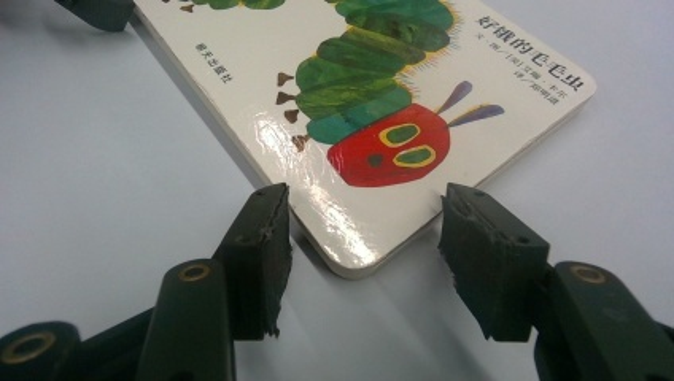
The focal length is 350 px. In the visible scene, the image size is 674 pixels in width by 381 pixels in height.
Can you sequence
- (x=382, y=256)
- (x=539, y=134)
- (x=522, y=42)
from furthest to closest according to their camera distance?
(x=522, y=42)
(x=539, y=134)
(x=382, y=256)

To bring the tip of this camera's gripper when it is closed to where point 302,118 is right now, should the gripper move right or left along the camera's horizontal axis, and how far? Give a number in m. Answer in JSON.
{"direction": "left", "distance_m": 0.020}

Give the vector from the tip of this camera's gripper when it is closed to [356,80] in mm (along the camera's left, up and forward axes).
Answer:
(1, 46, 12)

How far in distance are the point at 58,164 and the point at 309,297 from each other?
0.105 metres

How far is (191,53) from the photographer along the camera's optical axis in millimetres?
129

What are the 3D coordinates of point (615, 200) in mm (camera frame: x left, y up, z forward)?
(-97, -4, 119)

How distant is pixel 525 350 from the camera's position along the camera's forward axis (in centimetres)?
9.4

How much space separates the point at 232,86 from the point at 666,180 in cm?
15.7

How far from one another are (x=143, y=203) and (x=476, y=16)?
0.155 m

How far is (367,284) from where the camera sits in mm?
101

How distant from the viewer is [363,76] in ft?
0.410

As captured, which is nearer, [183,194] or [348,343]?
[348,343]

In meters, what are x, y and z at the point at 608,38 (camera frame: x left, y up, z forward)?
(-0.131, 0.073, 0.165)

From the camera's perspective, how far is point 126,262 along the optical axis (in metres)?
0.106

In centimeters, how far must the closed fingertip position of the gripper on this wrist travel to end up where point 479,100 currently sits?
5.5

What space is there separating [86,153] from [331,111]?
0.093 m

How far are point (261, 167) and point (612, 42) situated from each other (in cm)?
17.8

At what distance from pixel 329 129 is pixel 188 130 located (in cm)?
6.0

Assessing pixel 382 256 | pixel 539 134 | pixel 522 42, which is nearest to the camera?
pixel 382 256

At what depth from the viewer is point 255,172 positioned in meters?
0.111

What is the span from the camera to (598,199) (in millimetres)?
119

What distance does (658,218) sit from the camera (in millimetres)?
115

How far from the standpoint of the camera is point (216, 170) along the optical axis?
0.406 feet

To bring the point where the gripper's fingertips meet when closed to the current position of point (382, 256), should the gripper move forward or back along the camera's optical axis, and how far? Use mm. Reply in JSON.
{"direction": "back", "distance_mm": 20}

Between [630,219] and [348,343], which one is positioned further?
[630,219]

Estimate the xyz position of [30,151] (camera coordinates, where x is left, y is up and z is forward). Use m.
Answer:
(0.114, 0.014, 0.128)
